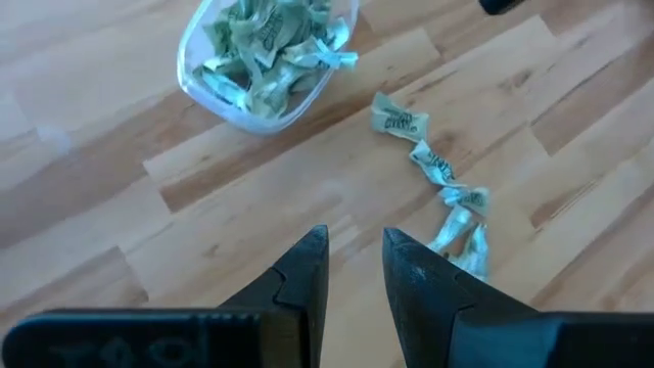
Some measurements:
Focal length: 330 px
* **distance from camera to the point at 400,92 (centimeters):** 30.3
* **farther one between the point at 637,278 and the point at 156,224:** point at 637,278
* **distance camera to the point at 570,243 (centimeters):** 31.4
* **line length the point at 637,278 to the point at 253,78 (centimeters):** 40.5
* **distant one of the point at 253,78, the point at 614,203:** point at 614,203
